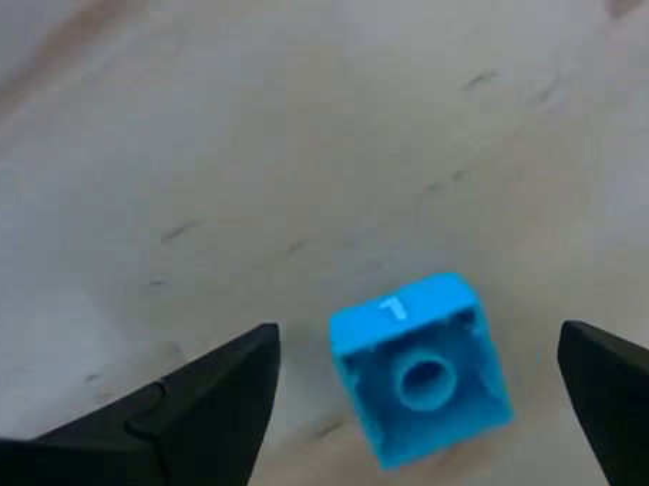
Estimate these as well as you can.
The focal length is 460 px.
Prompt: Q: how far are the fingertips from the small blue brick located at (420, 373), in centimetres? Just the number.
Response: 0.9

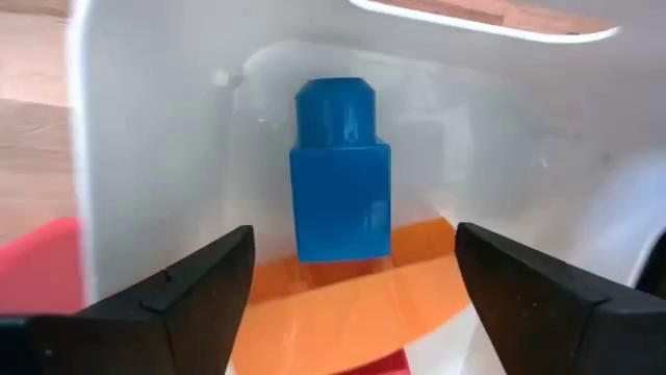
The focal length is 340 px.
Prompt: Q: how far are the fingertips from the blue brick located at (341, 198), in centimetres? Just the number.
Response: 1.7

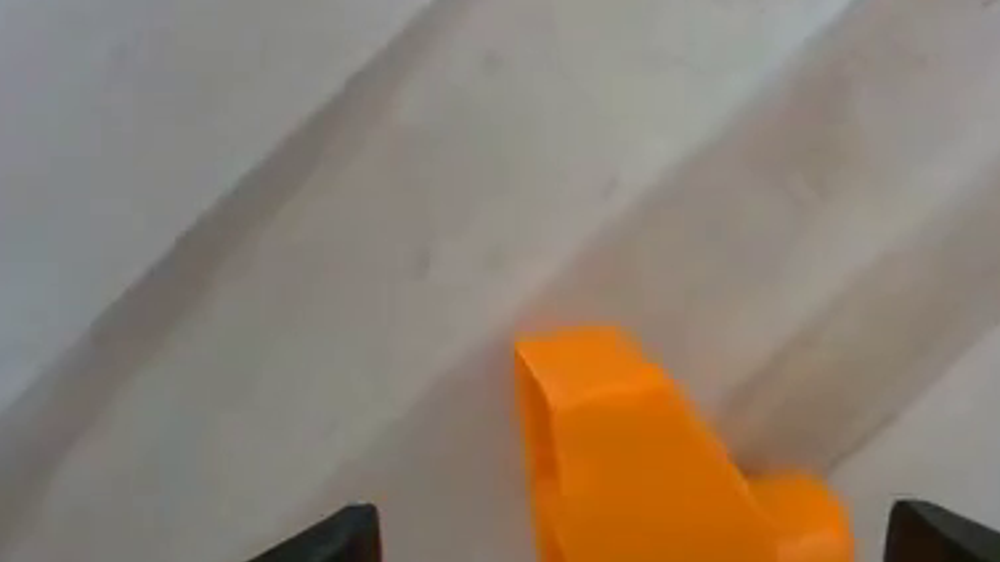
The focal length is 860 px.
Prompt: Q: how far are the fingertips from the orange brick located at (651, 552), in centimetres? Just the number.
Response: 3.3

